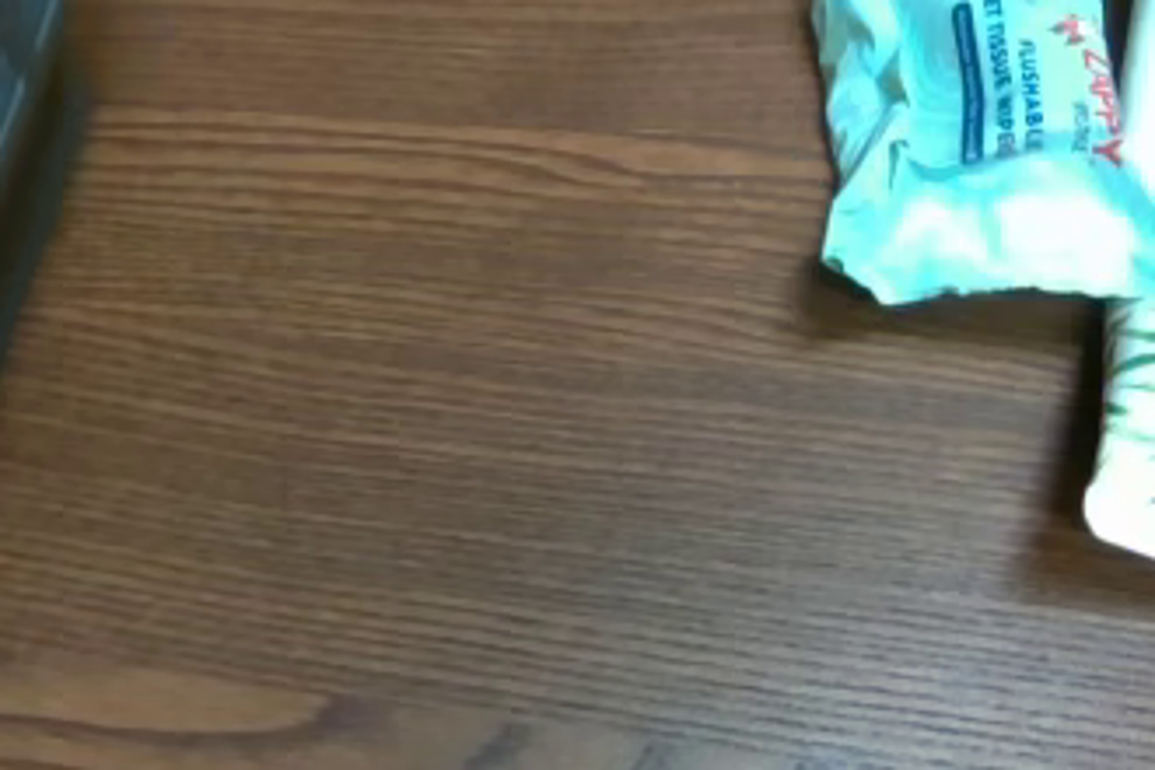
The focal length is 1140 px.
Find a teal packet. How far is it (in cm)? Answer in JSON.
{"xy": [988, 201], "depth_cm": 24.9}
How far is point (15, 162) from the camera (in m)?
0.271
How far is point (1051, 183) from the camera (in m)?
0.245
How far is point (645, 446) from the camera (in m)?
0.267
